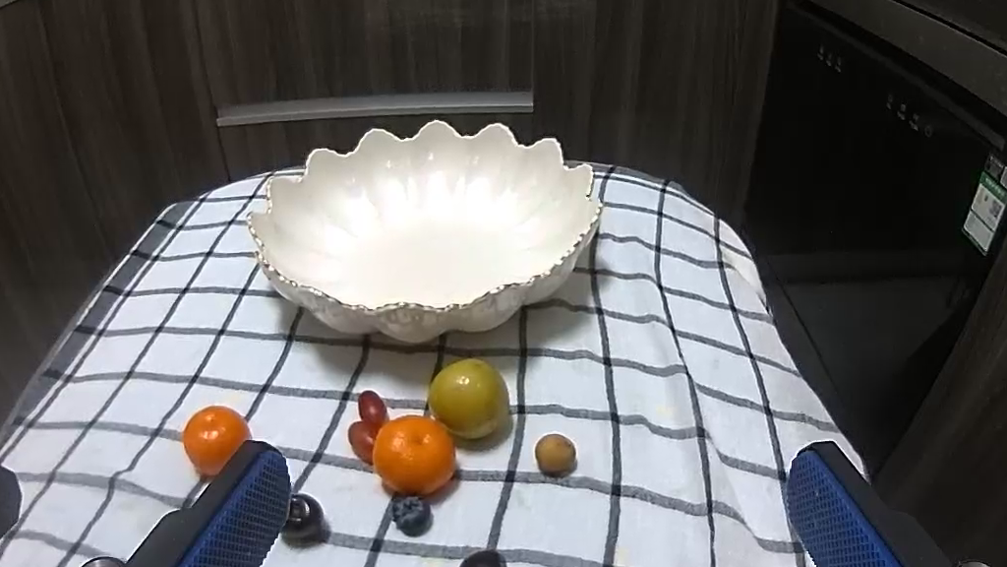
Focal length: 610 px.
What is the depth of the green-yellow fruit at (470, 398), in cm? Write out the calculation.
Actual size: about 4.7 cm
Edges: (441, 369), (499, 427)
Apparent size = sqrt((499 - 441)^2 + (427 - 369)^2) = 82 px
Distance from the camera = focal length * actual size / apparent size = 610 * 4.7 / 82 = 35.0 cm
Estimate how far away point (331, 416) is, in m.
0.368
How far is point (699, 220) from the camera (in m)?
0.554
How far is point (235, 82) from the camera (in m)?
0.937
